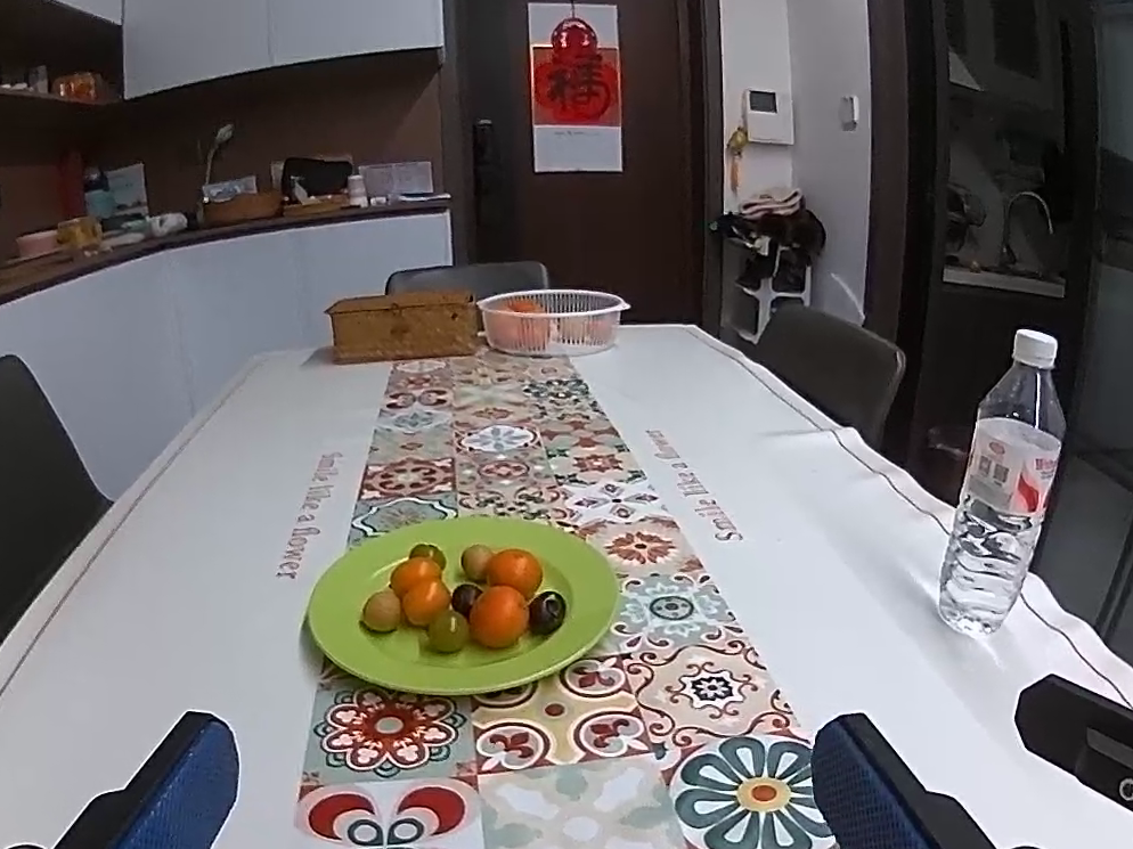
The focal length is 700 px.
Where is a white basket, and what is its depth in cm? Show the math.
Location: (579, 323)
Opposite edges: (482, 322), (619, 322)
Span in pixels = 619 − 482 = 137 px
Physical span ≈ 23.6 cm
Depth = focal length × physical span ÷ span in pixels = 700 × 23.6 ÷ 137 = 120.6 cm
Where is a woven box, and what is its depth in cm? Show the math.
Location: (371, 328)
Opposite edges: (333, 331), (476, 321)
Span in pixels = √((476 − 333)² + (331 − 321)²) = 143 px
Physical span ≈ 25.0 cm
Depth = focal length × physical span ÷ span in pixels = 700 × 25.0 ÷ 143 = 122.4 cm
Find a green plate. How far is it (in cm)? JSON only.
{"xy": [396, 662], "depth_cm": 43.6}
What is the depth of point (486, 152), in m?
2.281
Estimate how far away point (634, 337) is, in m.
1.264
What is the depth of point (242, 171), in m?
2.017
